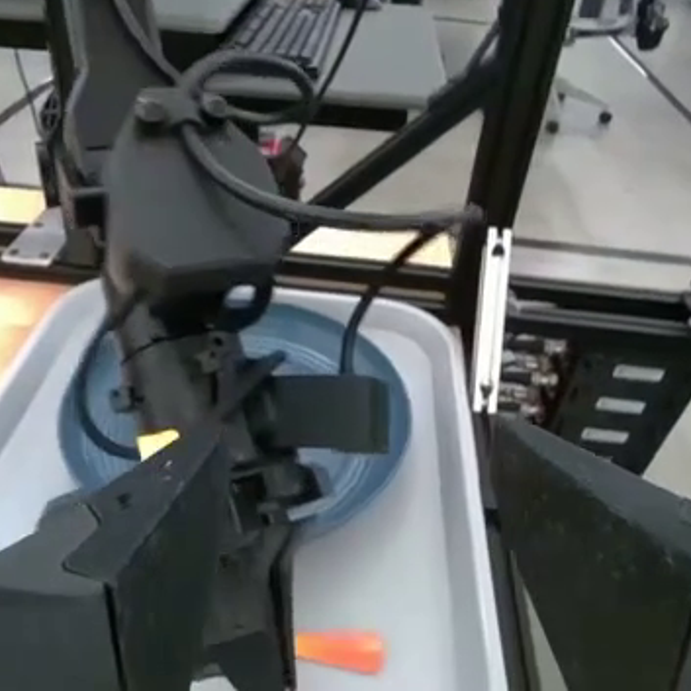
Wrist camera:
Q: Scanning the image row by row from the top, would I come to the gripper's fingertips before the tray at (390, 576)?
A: Yes.
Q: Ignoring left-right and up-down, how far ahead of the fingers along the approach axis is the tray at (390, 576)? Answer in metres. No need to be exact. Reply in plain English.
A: About 0.22 metres along the axis.
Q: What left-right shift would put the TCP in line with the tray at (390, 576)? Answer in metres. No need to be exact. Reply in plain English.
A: Maybe 0.04 metres to the right.
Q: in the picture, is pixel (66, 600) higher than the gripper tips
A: No.
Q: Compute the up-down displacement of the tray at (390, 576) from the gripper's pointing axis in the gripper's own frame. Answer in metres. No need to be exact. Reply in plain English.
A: About 0.21 metres down.
